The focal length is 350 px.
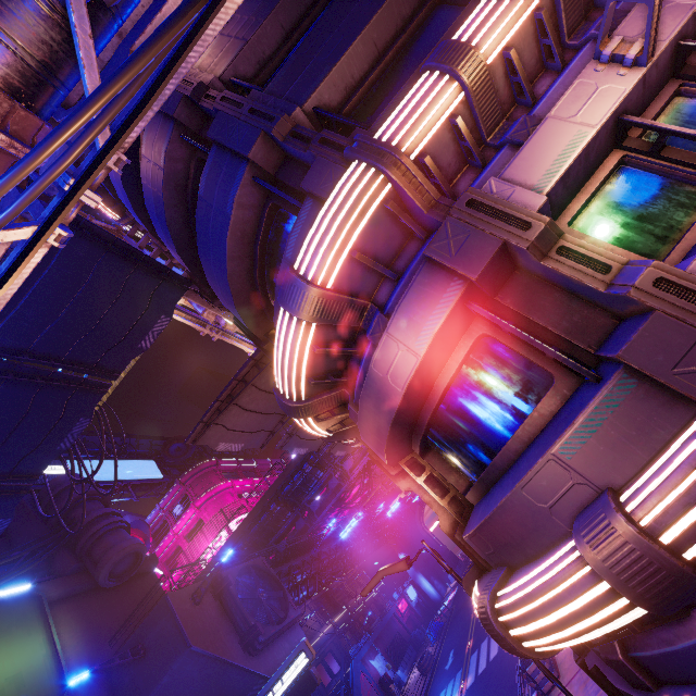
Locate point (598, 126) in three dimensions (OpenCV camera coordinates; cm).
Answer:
(300, -265, 417)

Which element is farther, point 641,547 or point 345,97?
point 345,97

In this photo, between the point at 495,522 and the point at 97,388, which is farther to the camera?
the point at 97,388

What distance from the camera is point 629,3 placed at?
4805 millimetres

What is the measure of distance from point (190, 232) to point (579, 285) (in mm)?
8994

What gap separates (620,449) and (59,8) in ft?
22.1

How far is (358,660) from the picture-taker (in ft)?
107

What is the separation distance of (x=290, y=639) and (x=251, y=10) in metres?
27.6

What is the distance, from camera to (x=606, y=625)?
3232 millimetres

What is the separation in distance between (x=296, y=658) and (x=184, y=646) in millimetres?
5365

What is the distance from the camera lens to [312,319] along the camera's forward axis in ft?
16.8

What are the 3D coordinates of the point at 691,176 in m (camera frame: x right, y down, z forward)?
(4.13, -2.06, 4.19)

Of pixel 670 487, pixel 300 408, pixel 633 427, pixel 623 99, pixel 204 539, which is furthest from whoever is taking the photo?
pixel 204 539

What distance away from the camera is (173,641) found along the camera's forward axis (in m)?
16.6

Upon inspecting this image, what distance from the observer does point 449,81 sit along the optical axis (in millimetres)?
4598

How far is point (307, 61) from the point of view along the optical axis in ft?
22.2

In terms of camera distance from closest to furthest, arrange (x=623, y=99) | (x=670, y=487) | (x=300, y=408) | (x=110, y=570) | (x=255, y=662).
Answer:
(x=670, y=487) < (x=623, y=99) < (x=300, y=408) < (x=255, y=662) < (x=110, y=570)

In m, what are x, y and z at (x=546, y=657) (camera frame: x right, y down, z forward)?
(2.33, 3.64, 4.09)

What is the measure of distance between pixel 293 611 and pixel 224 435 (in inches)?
604

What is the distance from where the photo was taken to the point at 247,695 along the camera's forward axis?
17.4 m

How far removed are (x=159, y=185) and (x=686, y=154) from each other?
9687mm

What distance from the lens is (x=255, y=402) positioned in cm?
1227

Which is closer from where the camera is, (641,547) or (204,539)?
(641,547)
